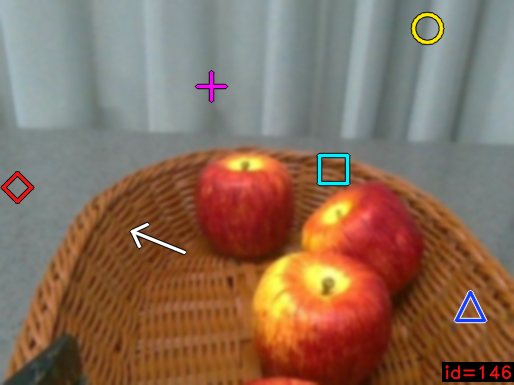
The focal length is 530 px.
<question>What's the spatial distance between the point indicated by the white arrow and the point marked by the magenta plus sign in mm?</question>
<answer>The direct distance between the point indicated by the white arrow and the point marked by the magenta plus sign works out to 345 millimetres.</answer>
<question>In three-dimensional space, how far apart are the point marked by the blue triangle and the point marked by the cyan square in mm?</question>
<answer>A straight line from the point marked by the blue triangle to the point marked by the cyan square would be 161 millimetres long.</answer>
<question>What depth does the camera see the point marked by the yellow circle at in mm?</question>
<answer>From where the picture was taken, the point marked by the yellow circle is about 626 millimetres away.</answer>
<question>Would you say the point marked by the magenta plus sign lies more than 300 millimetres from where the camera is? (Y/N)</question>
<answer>Y</answer>
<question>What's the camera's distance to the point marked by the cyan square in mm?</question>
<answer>The depth of the point marked by the cyan square is 410 millimetres.</answer>
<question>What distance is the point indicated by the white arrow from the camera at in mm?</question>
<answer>The point indicated by the white arrow sits 359 millimetres from the camera.</answer>
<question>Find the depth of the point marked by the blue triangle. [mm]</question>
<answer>The point marked by the blue triangle has a depth from the camera of 282 millimetres.</answer>
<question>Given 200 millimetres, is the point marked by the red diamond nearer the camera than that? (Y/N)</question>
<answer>N</answer>
